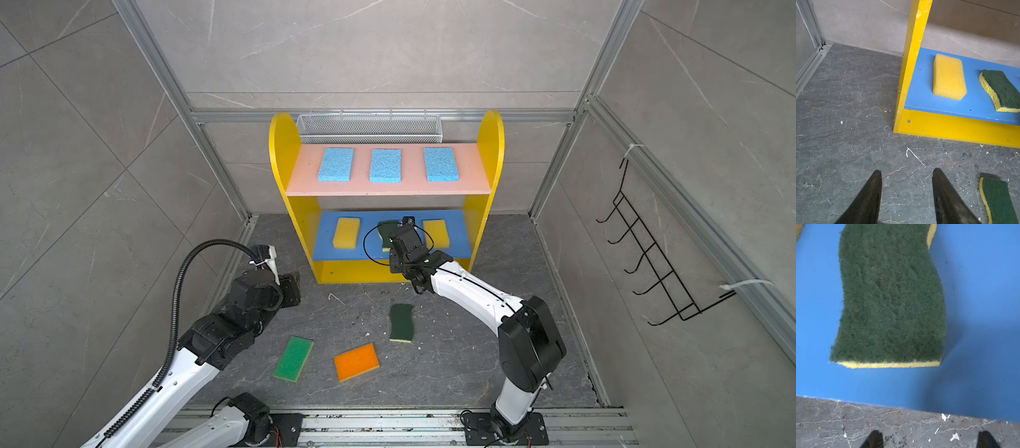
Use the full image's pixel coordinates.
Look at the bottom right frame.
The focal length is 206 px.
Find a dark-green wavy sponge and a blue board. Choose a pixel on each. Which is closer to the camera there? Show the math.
Dark-green wavy sponge: pixel (890, 288), depth: about 13.2 cm
Blue board: pixel (992, 272), depth: about 15.3 cm
Comparison: 13.2 < 15.3
Answer: dark-green wavy sponge
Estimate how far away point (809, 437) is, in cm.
26.6
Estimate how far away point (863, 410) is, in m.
0.270
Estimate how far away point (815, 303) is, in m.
0.161
